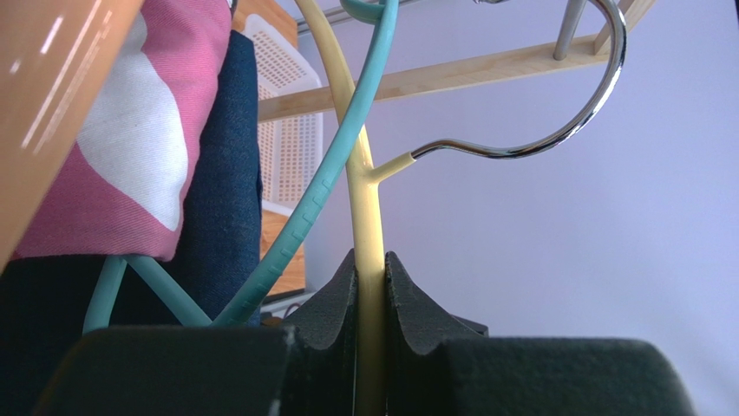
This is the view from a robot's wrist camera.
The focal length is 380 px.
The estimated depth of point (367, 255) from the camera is 121 mm.
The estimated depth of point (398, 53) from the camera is 962 mm.
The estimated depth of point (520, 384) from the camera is 31 mm.
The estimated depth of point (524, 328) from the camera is 800 mm.
